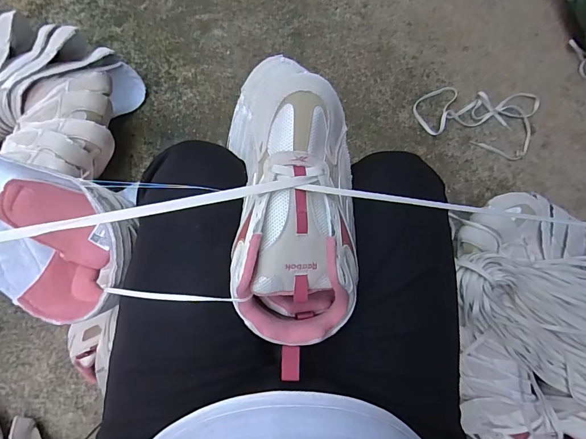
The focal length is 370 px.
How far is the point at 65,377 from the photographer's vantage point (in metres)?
0.77

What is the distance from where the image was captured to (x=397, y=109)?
85.2cm

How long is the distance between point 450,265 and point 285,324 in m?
0.18

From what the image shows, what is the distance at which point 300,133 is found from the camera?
0.32 meters

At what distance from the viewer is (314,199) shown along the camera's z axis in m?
0.33

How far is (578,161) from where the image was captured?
2.789ft

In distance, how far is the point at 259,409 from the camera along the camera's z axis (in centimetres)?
30.4

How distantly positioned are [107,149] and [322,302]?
0.55 metres

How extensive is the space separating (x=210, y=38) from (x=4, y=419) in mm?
910

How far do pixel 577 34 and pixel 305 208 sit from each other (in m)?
0.96

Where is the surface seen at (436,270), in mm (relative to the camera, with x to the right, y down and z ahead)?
(144, 51, 376)

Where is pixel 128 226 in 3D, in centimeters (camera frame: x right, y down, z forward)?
(-16.4, 0.7, 37.5)

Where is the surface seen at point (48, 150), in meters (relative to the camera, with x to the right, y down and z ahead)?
(-0.432, -0.122, 0.663)

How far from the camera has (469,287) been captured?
0.62m

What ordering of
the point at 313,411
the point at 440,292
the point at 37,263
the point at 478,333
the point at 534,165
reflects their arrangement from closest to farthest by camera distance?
1. the point at 313,411
2. the point at 440,292
3. the point at 37,263
4. the point at 478,333
5. the point at 534,165

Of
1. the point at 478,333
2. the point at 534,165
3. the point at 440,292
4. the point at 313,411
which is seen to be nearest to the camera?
the point at 313,411

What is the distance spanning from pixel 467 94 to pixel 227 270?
30.16 inches

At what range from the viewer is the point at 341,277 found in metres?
0.31

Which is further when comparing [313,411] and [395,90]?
[395,90]

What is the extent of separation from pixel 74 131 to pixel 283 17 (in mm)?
525

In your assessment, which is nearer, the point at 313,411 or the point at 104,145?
the point at 313,411

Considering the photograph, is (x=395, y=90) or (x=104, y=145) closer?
(x=104, y=145)

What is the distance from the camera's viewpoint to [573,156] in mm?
848
